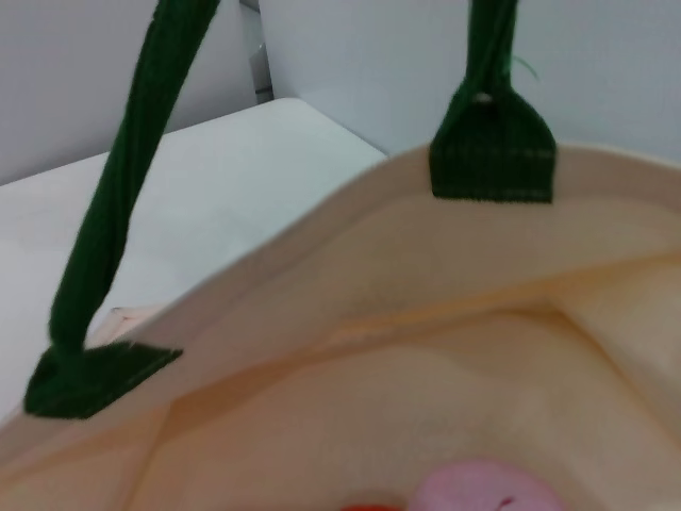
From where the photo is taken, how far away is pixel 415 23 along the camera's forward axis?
1.762 feet

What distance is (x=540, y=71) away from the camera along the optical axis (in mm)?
438

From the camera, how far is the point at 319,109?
2.483 ft

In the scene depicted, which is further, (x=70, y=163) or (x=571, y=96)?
(x=70, y=163)

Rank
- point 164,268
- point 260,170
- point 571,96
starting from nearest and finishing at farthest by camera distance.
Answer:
point 571,96, point 164,268, point 260,170

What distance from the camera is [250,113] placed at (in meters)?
0.775

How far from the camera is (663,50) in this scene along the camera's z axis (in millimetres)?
359

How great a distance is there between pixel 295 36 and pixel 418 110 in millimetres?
247

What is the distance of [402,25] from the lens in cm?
55.3

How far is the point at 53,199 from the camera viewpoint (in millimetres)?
656

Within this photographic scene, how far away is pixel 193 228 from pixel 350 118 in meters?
0.222

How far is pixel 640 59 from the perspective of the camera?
37.3 centimetres

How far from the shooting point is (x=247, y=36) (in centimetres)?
83.4

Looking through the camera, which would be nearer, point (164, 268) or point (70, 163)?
point (164, 268)

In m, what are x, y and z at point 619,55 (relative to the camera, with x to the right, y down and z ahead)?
(0.160, -0.118, 0.383)

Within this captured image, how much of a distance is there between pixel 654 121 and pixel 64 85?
59.8cm

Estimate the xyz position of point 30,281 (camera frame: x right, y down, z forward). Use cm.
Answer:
(-26.5, 2.0, 54.3)

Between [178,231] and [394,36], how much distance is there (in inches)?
10.16

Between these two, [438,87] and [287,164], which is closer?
[438,87]

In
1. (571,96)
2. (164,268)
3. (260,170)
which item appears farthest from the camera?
(260,170)

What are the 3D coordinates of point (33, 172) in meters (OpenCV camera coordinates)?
(-0.350, -0.094, 0.725)

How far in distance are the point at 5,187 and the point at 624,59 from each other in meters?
0.610

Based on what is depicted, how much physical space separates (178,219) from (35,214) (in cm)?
15.3
